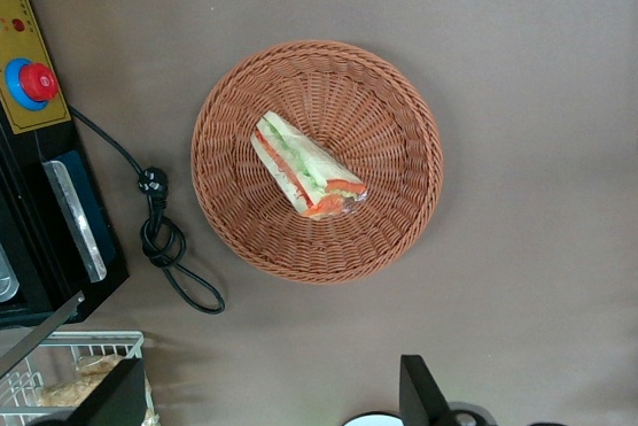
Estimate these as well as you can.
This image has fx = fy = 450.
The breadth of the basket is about 0.29 m.
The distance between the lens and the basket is 0.56 m.
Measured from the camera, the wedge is 0.46 m away.
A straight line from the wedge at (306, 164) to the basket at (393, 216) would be 0.15 m long.
